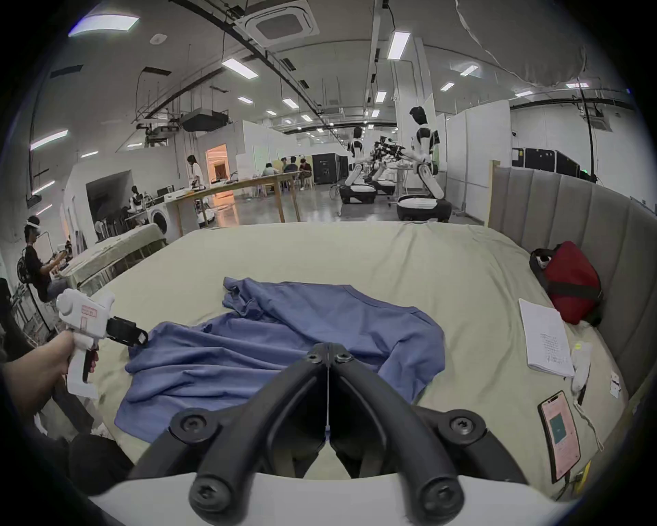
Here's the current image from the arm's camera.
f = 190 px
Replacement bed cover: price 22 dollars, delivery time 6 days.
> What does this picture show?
A gripper's dark jaws point at a blue garment lying on a bed with a pale cover, in a large room with robots and people in the background.
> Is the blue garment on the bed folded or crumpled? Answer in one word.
Crumpled
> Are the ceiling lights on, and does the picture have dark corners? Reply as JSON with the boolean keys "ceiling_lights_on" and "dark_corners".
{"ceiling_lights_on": true, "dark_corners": true}
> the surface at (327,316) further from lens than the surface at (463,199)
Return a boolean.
false
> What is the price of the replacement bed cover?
The replacement bed cover costs 22 dollars.
